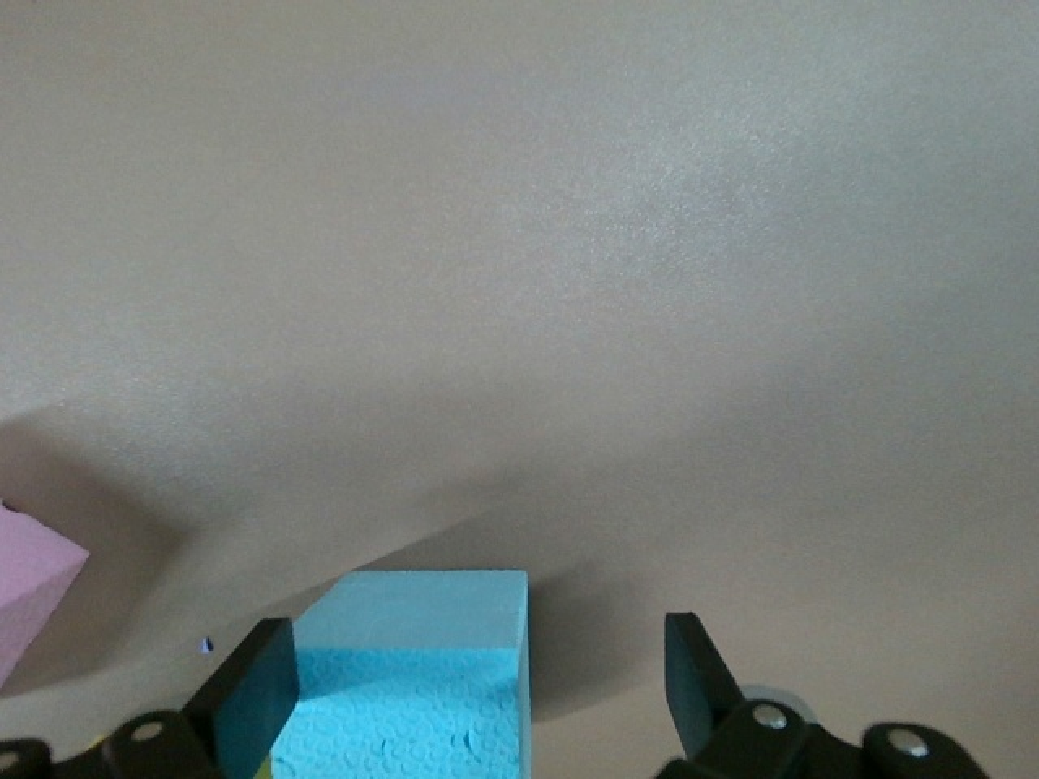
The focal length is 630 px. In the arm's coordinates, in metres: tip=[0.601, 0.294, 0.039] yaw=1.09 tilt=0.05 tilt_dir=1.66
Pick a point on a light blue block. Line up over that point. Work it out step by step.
Light blue block: pixel (414, 682)
Going straight down, the gripper lands at: (482, 620)
Offset right in the image ≈ -0.016 m
Offset up in the image ≈ -0.007 m
Image right, in the arm's axes = (cos(yaw), sin(yaw)) = (cos(1.09), sin(1.09)) = (0.462, 0.887)
Image up, in the arm's axes = (-sin(yaw), cos(yaw)) = (-0.887, 0.462)
Move = offset right · image right + offset up · image up = -0.016 · (0.462, 0.887) + (-0.007) · (-0.887, 0.462) = (-0.001, -0.017) m
Goal = tip + move = (0.601, 0.294) + (-0.001, -0.017) = (0.600, 0.277) m
Distance to move = √((-0.001)² + (-0.017)²) = 0.017 m
Lined up to begin with (within 0.02 m)? 0.017 < 0.02, so yes
